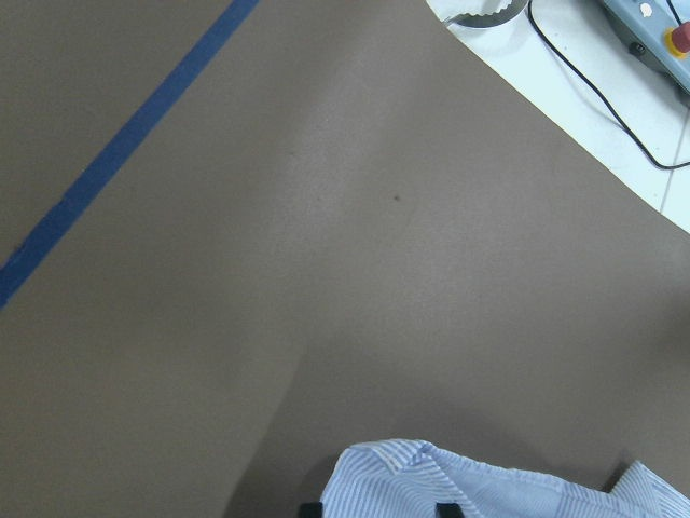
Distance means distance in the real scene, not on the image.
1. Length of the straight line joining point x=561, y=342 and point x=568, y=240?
6.7 cm
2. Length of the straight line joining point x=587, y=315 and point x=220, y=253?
22.8 cm
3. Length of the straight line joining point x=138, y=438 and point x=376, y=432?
11.1 cm
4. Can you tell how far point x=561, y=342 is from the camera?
30.2 cm
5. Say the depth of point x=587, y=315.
31.4 cm
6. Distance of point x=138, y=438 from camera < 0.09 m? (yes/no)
No
